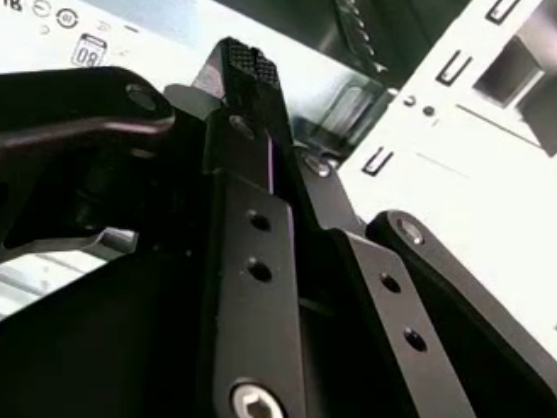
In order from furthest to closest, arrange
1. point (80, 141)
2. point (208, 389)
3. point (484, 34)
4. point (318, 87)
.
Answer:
1. point (318, 87)
2. point (484, 34)
3. point (80, 141)
4. point (208, 389)

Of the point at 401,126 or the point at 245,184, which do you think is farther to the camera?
the point at 401,126

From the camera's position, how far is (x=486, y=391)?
4.16 inches

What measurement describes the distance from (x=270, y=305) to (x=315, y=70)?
14.1 cm

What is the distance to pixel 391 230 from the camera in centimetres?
12.0

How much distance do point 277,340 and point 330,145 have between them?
0.151 m

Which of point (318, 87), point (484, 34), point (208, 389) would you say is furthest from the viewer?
point (318, 87)

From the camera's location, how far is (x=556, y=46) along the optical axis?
379mm

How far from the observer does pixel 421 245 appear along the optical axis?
0.393 ft

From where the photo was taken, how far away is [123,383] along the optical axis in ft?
0.234

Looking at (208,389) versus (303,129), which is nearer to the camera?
(208,389)

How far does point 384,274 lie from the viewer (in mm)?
100

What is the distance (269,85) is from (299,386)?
0.290 feet

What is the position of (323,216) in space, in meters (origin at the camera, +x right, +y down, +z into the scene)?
(0.007, 0.001, 0.112)

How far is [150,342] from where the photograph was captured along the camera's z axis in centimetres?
7.8

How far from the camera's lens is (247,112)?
0.128 meters

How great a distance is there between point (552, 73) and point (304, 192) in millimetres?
319

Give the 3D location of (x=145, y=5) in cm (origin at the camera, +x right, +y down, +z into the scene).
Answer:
(-4.0, -6.1, 19.4)

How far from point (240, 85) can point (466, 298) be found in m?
0.063

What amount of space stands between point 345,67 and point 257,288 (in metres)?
0.141

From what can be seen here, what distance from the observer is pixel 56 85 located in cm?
10.1

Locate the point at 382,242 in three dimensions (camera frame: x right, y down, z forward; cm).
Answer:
(1.8, 0.5, 12.1)

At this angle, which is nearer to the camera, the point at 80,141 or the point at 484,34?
the point at 80,141
